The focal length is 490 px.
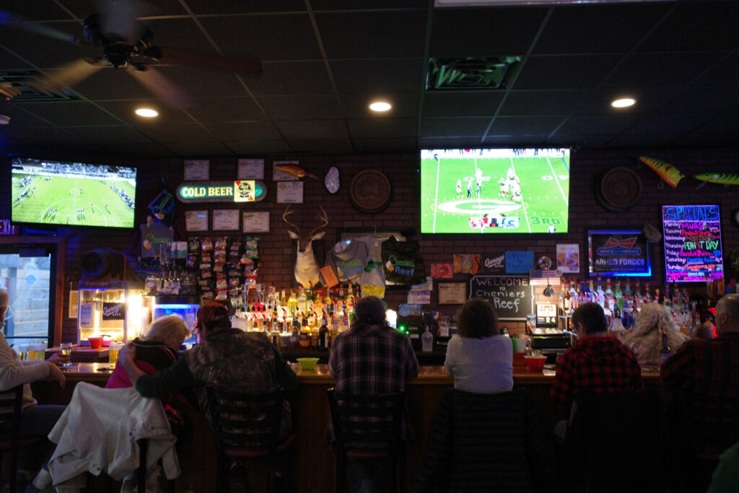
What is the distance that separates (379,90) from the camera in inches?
169

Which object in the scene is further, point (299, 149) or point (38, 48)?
point (299, 149)

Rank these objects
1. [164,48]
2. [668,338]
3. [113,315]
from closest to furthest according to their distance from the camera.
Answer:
1. [164,48]
2. [668,338]
3. [113,315]

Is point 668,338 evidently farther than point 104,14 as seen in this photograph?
Yes

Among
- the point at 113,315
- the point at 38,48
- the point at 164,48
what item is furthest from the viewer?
the point at 113,315

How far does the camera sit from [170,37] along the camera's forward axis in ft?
11.2

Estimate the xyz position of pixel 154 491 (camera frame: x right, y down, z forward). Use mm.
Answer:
(-1327, 1507, 3041)

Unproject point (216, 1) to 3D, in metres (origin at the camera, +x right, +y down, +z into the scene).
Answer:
(-0.91, -1.47, 2.95)

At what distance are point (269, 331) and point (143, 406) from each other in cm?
298

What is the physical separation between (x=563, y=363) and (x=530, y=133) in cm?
327

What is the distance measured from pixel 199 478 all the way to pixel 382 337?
5.97ft

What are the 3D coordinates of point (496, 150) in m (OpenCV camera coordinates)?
(1.51, -1.14, 5.86)

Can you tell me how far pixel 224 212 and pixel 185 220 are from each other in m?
0.53

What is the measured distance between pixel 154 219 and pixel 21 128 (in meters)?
1.69

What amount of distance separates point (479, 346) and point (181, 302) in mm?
4389

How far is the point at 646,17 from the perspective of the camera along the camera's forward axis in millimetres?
3158

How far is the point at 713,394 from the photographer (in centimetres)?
283

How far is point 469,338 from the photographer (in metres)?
2.98

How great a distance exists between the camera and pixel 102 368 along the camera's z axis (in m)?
4.02

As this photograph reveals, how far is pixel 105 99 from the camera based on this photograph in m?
4.44

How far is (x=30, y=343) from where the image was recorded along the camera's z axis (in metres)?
6.25

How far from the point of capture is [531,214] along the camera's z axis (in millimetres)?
5910
